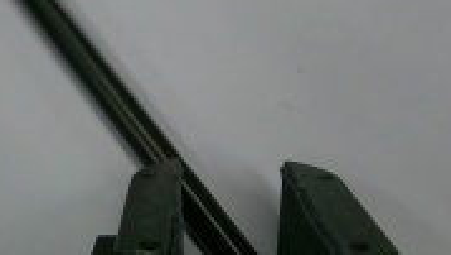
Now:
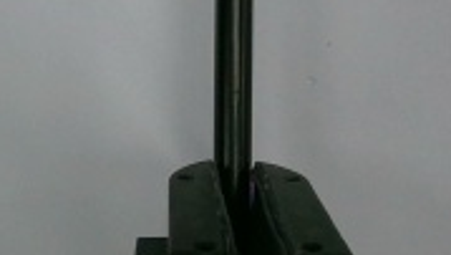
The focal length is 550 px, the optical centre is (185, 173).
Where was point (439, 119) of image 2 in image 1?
[429, 142]
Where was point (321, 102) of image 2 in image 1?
[299, 129]
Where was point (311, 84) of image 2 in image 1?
[286, 111]
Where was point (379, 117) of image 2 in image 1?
[364, 142]
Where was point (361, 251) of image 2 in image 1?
out of view
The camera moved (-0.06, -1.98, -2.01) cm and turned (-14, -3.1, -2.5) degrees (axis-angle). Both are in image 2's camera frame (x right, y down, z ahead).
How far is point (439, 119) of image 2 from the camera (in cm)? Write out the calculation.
Same point in image 1: (429, 142)
Lens distortion: small
Corrected for the turn = (429, 142) rotated by (14, 3.1, 2.5) degrees = (482, 12)
Disparity in y = 12 - 119 = -107 px
Pixels from centre = 12 - 173 = -161 px
Depth = (focal length * move down - pixels from centre * move ahead) / disparity = (550 * (-1.98) - (-161) * (-2.01)) / (-107) = (-1089 - 323.61) / (-107) = -1412.61 / (-107) = 13.2 cm
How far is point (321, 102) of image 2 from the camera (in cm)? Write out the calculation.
Same point in image 1: (299, 129)
Lens distortion: small
Corrected for the turn = (299, 129) rotated by (14, 3.1, 2.5) degrees = (342, -7)
Disparity in y = -7 - 102 = -109 px
Pixels from centre = -7 - 173 = -180 px
Depth = (focal length * move down - pixels from centre * move ahead) / disparity = (550 * (-1.98) - (-180) * (-2.01)) / (-109) = (-1089 - 361.8) / (-109) = -1450.8 / (-109) = 13.3 cm
